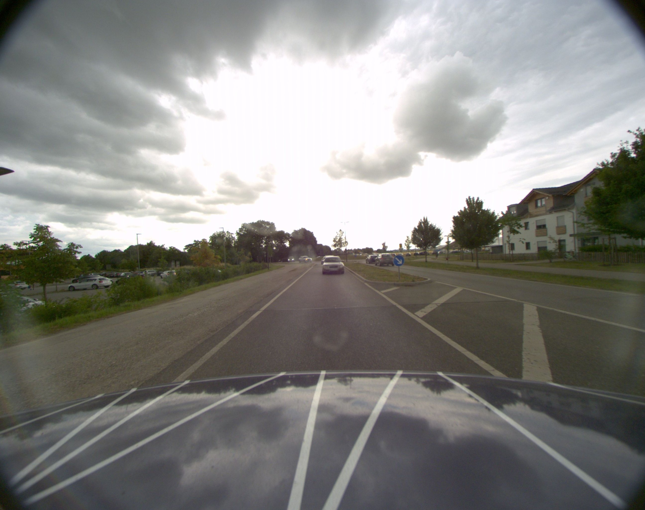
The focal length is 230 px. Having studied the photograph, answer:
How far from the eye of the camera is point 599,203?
10.6 meters

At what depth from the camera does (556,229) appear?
28.3m

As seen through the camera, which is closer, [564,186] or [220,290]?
[220,290]

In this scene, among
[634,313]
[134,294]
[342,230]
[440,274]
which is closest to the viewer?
[634,313]

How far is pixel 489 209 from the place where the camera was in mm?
21646

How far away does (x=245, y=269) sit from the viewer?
99.2 ft

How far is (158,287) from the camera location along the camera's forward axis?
15073 mm

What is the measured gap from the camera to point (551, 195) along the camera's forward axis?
28.0 meters

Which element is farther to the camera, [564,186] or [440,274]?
[564,186]

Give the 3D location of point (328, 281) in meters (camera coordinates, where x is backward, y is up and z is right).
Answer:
(-13.91, -1.47, 0.31)

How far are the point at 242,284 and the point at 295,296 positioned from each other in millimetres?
8534

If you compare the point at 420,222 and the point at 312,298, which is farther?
the point at 420,222

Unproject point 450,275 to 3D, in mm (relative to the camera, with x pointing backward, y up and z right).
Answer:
(-15677, -1203, 8762)

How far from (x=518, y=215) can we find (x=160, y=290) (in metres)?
45.0

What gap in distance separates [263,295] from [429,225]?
29.8 m

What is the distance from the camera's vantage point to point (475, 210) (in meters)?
21.8

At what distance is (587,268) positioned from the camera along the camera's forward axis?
1773 cm

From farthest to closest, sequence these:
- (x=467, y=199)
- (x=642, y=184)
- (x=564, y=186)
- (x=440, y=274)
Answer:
1. (x=564, y=186)
2. (x=467, y=199)
3. (x=440, y=274)
4. (x=642, y=184)

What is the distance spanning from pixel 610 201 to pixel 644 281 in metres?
6.18

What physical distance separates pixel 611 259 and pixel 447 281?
16152 millimetres

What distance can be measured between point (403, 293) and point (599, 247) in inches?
982

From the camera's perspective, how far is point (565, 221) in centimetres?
2713

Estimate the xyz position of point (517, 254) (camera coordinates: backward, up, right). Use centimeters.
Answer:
(-2955, 45, 2531)
